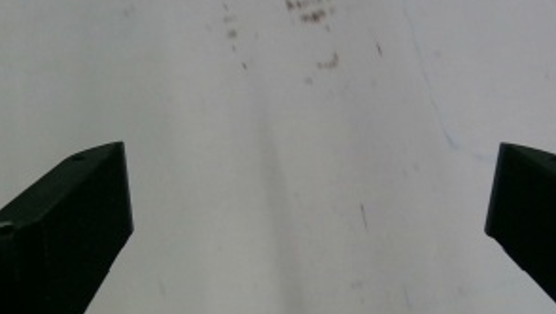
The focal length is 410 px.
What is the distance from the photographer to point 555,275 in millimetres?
83

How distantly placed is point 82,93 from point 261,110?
0.11 meters

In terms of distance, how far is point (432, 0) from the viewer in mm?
274

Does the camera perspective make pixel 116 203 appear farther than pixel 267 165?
No

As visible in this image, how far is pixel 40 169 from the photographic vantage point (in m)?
0.24

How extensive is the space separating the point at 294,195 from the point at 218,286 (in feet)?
0.23

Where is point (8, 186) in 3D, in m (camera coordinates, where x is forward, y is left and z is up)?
(0.240, 0.160, -0.017)

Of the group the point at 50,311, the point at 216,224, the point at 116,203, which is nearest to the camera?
the point at 50,311

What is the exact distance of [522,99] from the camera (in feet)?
0.88

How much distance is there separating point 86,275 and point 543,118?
11.27 inches

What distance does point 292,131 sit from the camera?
255 mm

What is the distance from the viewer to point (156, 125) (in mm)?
250

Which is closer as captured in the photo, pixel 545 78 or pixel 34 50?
pixel 34 50

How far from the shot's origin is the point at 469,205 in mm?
257

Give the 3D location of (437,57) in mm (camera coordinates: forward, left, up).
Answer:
(269, -105, 65)

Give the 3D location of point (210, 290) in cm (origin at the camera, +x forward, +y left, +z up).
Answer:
(24.0, 3.9, -7.7)

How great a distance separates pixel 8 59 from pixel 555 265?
0.952 feet

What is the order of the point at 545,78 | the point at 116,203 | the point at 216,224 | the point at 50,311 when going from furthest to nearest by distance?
the point at 545,78 > the point at 216,224 > the point at 116,203 > the point at 50,311

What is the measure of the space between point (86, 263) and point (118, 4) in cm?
22.6

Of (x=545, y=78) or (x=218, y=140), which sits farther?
(x=545, y=78)

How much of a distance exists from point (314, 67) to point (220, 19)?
0.224 feet

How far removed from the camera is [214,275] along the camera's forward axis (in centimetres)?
24.1

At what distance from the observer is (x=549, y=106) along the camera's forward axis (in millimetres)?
269
